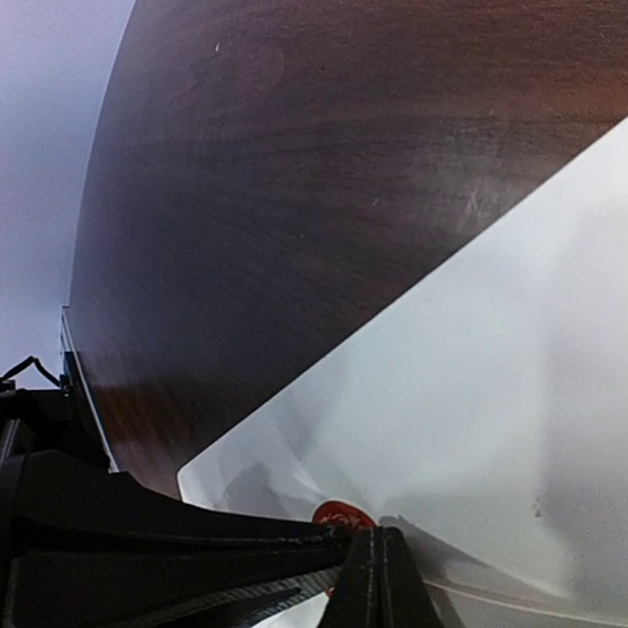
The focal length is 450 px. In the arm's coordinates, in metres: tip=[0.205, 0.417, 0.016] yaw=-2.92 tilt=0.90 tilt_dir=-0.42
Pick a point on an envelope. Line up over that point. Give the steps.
Envelope: at (558, 412)
Where the gripper would land: (396, 541)
Error right in the image ≈ 0.038 m
Error up in the image ≈ 0.034 m
Image right, in the arm's axes = (cos(yaw), sin(yaw)) = (cos(-2.92), sin(-2.92)) = (-0.976, -0.220)
Image up, in the arm's axes = (-sin(yaw), cos(yaw)) = (0.220, -0.976)
Move = error right × image right + error up × image up = 0.038 × (-0.976, -0.220) + 0.034 × (0.220, -0.976) = (-0.030, -0.042) m
Target = tip + move = (0.205, 0.417) + (-0.030, -0.042) = (0.175, 0.375) m
Length of the move = √((-0.030)² + (-0.042)²) = 0.052 m
Already lined up (within 0.02 m)? 0.052 ≥ 0.02, so no
